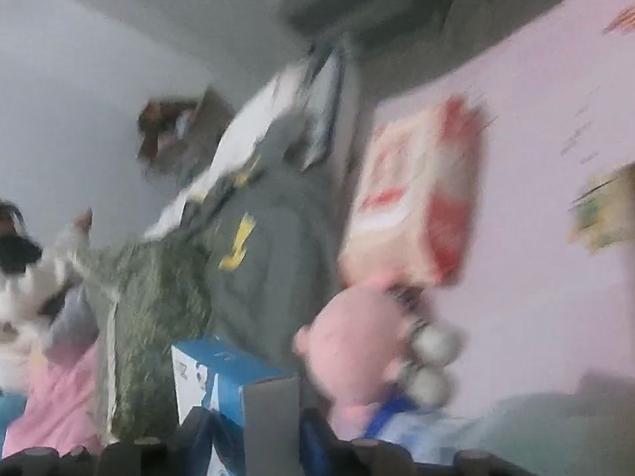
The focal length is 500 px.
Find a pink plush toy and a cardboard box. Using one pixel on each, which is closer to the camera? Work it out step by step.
Pink plush toy: at (365, 348), depth ≈ 38.8 cm
Cardboard box: at (254, 468), depth ≈ 11.5 cm
Comparison: 11.5 < 38.8
Closer to the camera: cardboard box
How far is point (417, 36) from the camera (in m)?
1.544
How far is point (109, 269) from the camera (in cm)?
85.7
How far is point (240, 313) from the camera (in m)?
0.527
